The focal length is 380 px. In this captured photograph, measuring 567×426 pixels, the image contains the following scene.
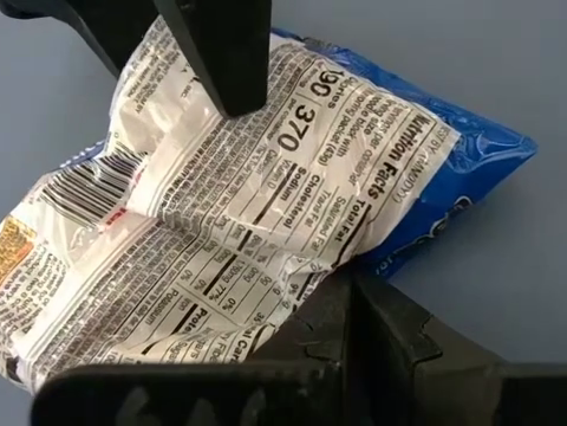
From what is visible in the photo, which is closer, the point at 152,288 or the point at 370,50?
the point at 152,288

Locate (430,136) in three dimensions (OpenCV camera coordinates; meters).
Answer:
(0.035, -0.018, 0.089)

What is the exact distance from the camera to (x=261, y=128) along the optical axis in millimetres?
96

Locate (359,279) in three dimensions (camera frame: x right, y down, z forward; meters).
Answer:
(0.019, 0.016, 0.093)

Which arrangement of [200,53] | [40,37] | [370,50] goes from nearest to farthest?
1. [200,53]
2. [370,50]
3. [40,37]

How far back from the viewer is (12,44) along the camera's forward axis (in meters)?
0.211

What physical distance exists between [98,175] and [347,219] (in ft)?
0.214

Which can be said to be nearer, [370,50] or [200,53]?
[200,53]

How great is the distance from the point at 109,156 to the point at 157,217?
0.072ft

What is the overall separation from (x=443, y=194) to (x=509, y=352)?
0.130ft

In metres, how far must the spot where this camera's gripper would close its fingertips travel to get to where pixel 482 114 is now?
0.065

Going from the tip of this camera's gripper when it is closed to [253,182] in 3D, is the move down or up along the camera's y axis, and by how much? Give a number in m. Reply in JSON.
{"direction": "up", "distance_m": 0.027}

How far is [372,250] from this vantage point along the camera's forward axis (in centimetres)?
9.4

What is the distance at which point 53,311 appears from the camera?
0.094 meters

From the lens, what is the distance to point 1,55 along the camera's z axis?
0.210m

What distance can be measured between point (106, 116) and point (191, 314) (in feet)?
0.350

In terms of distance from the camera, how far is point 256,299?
0.308 feet

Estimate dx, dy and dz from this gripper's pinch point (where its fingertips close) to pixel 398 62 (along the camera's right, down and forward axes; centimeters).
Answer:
(2.0, -7.2, 2.1)

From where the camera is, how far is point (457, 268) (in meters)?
0.095

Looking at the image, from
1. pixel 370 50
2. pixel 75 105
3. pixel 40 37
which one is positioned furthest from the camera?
pixel 40 37

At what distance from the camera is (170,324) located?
9.3 cm

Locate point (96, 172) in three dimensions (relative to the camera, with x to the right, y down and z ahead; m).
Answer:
(-0.048, -0.011, 0.104)

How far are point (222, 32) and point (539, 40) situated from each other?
0.337ft

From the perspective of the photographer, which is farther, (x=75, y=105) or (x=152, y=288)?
(x=75, y=105)

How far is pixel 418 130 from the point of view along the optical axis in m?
0.089

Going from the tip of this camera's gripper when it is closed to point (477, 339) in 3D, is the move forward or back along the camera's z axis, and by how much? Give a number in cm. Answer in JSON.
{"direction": "back", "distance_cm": 2.1}
